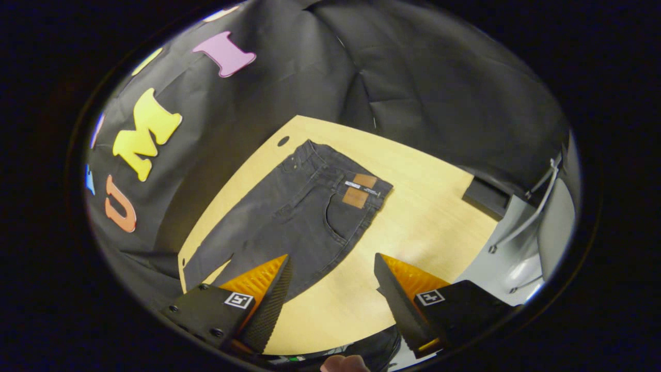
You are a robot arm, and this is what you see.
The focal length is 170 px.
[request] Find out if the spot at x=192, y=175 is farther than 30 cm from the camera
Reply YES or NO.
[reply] YES
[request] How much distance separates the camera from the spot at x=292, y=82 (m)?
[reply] I'd estimate 0.515 m.
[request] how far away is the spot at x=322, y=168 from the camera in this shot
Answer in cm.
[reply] 34.5 cm from the camera.
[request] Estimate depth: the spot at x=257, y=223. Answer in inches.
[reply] 14.3 in.
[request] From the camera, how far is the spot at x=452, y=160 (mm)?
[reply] Looks like 773 mm.
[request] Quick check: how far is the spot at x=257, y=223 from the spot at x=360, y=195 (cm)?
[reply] About 26.1 cm apart.
